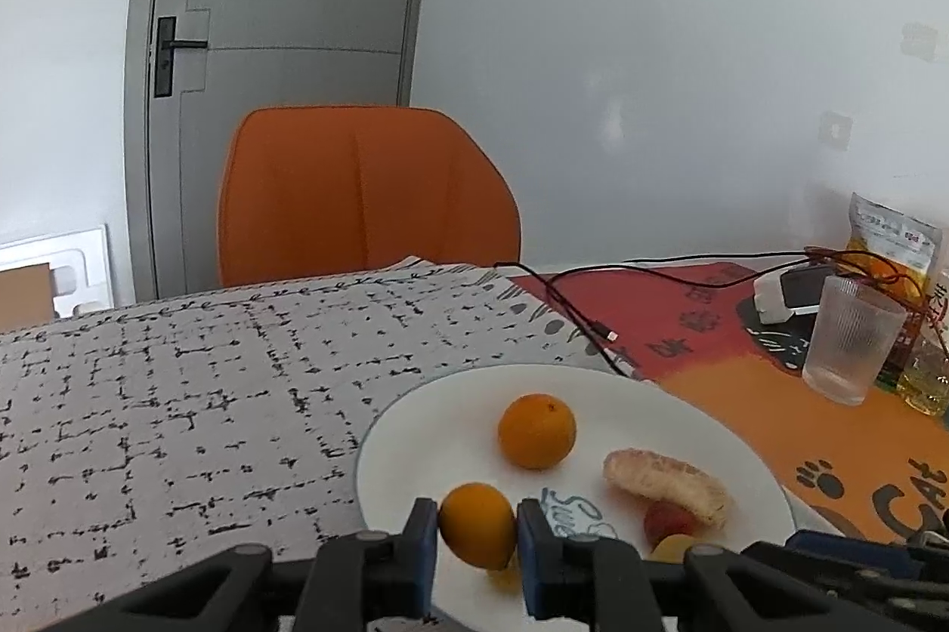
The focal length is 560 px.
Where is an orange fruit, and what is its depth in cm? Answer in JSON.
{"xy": [538, 428], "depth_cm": 28.6}
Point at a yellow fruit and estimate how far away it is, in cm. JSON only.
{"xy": [475, 513], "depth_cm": 13.4}
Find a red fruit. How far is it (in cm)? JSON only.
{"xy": [664, 520], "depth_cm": 24.8}
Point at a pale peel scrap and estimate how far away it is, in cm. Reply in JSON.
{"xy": [651, 476], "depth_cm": 27.1}
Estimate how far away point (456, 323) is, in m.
0.46
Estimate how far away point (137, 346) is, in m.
0.37
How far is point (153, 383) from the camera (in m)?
0.33
